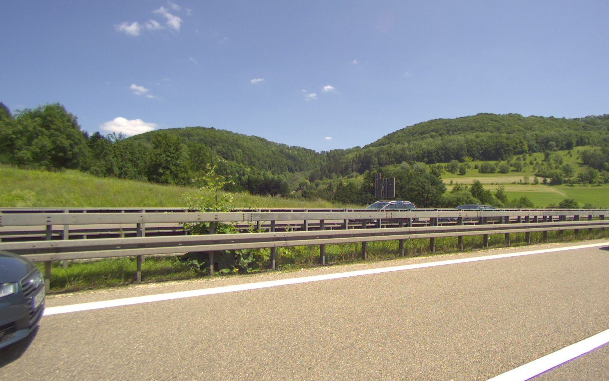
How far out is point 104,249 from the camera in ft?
18.1

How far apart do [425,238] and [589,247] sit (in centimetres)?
553

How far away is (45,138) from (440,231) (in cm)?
5328

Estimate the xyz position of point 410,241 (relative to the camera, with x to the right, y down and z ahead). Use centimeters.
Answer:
(318, 148, 986)

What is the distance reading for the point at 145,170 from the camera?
60.3 meters

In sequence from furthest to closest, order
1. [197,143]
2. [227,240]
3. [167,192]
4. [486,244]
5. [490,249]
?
[197,143] → [167,192] → [486,244] → [490,249] → [227,240]

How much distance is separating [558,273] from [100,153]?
5464 cm

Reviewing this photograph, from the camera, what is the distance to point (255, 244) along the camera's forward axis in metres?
6.78

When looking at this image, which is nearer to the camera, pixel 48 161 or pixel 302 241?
pixel 302 241

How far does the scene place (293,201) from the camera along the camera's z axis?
33.5 meters

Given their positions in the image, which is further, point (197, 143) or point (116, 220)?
point (197, 143)

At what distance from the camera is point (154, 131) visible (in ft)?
194

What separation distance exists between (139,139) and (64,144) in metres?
11.7

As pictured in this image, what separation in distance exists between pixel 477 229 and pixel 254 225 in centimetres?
714

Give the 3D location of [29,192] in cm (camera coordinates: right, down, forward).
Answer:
(-1847, 16, 2246)

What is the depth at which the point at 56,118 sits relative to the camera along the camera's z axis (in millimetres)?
46456

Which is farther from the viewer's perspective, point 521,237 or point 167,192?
point 167,192

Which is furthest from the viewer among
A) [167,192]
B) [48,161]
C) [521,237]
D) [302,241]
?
[48,161]

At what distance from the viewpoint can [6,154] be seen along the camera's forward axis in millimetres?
43119

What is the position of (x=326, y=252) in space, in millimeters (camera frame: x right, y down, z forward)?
(575, 1522, 8426)

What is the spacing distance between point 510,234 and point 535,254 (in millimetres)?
4598

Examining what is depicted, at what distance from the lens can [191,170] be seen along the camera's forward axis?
63.1 m

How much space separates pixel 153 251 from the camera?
582 cm
